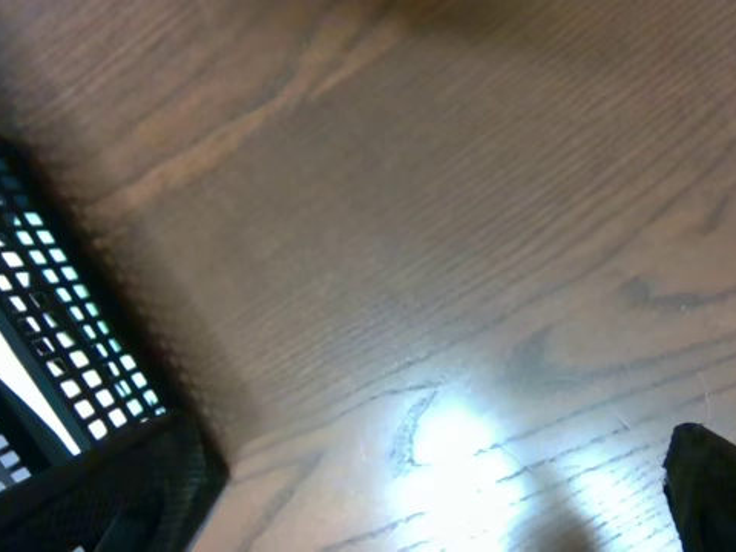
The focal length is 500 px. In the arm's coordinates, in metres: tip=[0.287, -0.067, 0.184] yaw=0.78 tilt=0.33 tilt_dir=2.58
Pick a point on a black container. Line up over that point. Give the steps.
Black container: at (36, 368)
Where the gripper would land: (458, 297)
Offset right in the picture ~ -0.194 m
Offset up in the picture ~ -0.025 m
Picture right, in the arm's axes = (cos(yaw), sin(yaw)) = (cos(0.78), sin(0.78)) = (0.711, 0.703)
Picture up, in the arm's axes = (-sin(yaw), cos(yaw)) = (-0.703, 0.711)
Move = offset right * picture right + offset up * picture up = -0.194 * (0.711, 0.703) + (-0.025) * (-0.703, 0.711) = (-0.120, -0.154) m
Target = tip + move = (0.287, -0.067) + (-0.120, -0.154) = (0.167, -0.221) m
Length of the move = sqrt((-0.120)**2 + (-0.154)**2) = 0.195 m
Lined up already (within 0.02 m)? 0.195 >= 0.02, so no
